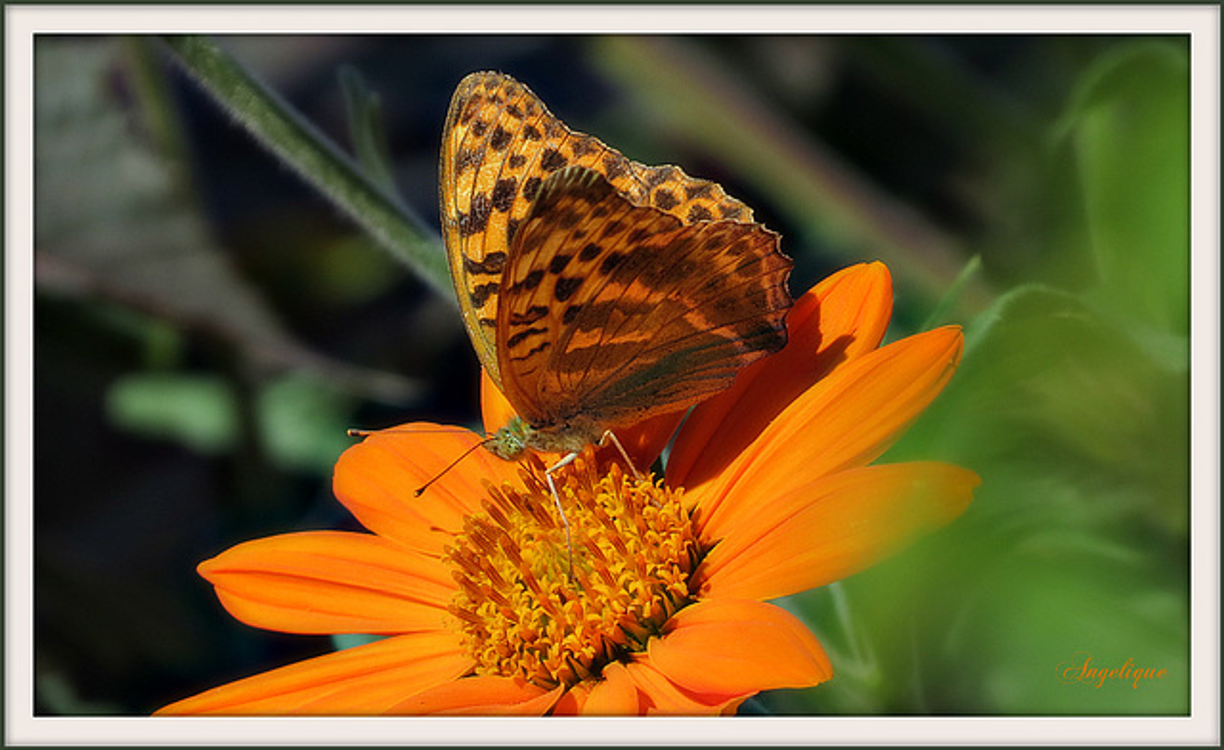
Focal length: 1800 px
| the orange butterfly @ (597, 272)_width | 3.7cm |
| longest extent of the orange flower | 8.2cm |
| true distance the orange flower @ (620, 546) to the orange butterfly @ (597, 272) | 2.6cm |
